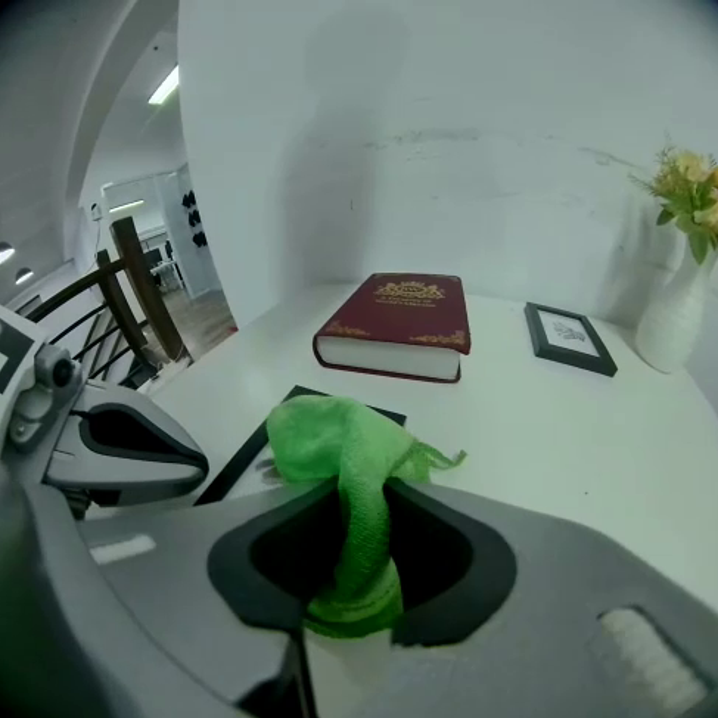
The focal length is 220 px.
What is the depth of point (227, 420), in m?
0.200
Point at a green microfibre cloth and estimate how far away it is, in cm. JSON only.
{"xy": [322, 437], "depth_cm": 12.1}
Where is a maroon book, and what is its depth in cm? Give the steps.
Location: (403, 323)
Edge pixels: (329, 320), (467, 330)
Size in pixels = √((467 − 329)² + (330 − 320)²) = 138 px
Actual size ≈ 14.7 cm
Depth = focal length × actual size / size in pixels = 220 × 14.7 / 138 = 23.4 cm
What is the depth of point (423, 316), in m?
0.237
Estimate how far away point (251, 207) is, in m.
0.448
